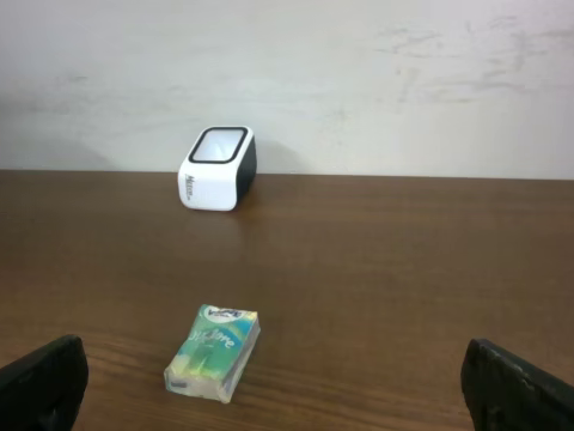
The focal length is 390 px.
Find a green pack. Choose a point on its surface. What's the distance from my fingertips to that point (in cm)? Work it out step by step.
Where the fingertips would meet: pixel (271, 356), depth ≈ 9.5 cm
Green pack: pixel (202, 371), depth ≈ 27.6 cm
Ahead = object depth − fingertip depth = 27.6 − 9.5 = 18.1 cm
Right of the fingertips ≈ -5.0 cm
Down from the fingertips ≈ 7.8 cm
Straight-line distance = √(ahead² + right² + down²) = √(18.1² + (-5.0)² + 7.8²) = 20.3 cm
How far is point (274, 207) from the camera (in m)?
0.552
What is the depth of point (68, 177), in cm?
74.4
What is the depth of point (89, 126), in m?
0.722
